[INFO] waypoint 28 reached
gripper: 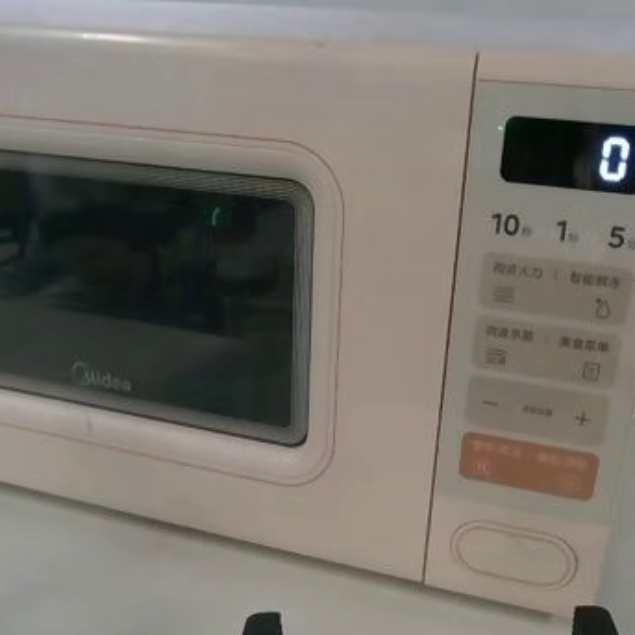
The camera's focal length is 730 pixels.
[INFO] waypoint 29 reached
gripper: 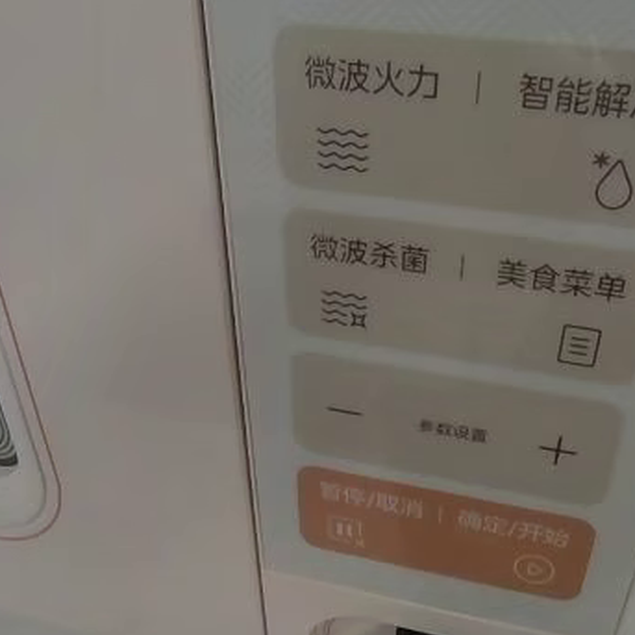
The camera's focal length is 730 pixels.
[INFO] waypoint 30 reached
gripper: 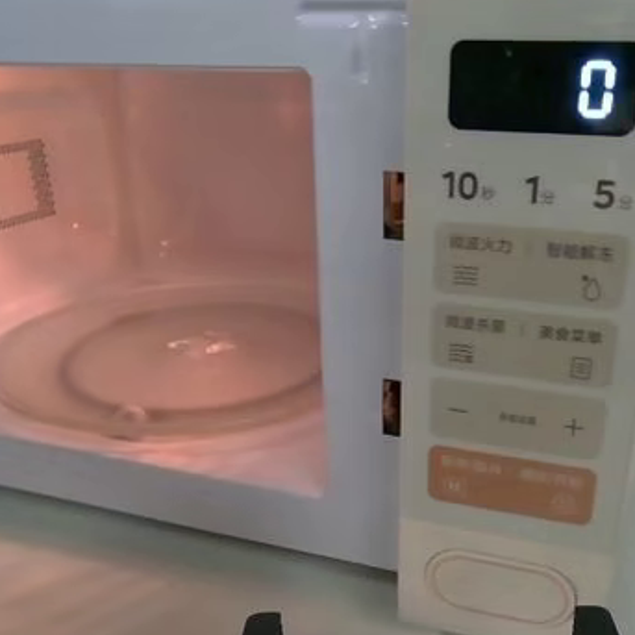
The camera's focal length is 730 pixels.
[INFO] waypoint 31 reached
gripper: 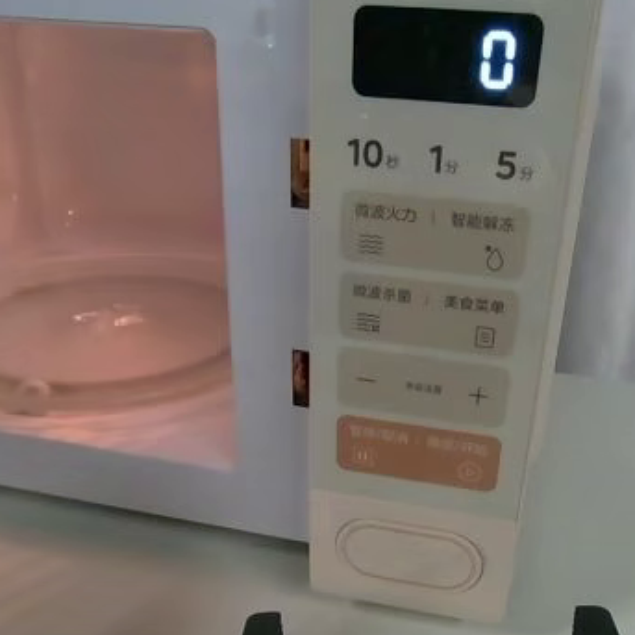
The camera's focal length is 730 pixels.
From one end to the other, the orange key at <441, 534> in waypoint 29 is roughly 59mm.
